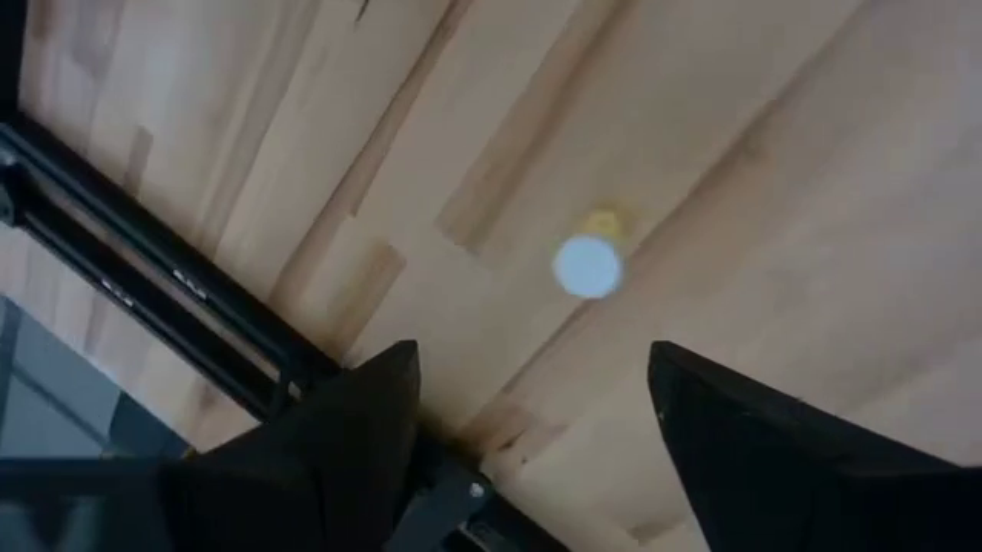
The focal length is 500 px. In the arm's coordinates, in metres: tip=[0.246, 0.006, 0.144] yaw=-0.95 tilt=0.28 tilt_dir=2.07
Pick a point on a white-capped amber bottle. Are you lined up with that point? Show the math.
White-capped amber bottle: at (588, 264)
Where the gripper would land: (588, 254)
Gap right in the image ≈ 0.000 m
Gap up in the image ≈ -0.004 m
Image right, in the arm's axes = (cos(yaw), sin(yaw)) = (cos(-0.95), sin(-0.95)) = (0.582, -0.813)
Image up, in the arm's axes = (-sin(yaw), cos(yaw)) = (0.813, 0.582)
Move = gap right × image right + gap up × image up = 0.000 × (0.582, -0.813) + (-0.004) × (0.813, 0.582) = (-0.003, -0.002) m
Goal = tip + move = (0.246, 0.006) + (-0.003, -0.002) = (0.243, 0.004) m
Length of the move = √((-0.003)² + (-0.002)²) = 0.004 m
Lined up (within 0.02 m)? 0.004 < 0.02, so yes
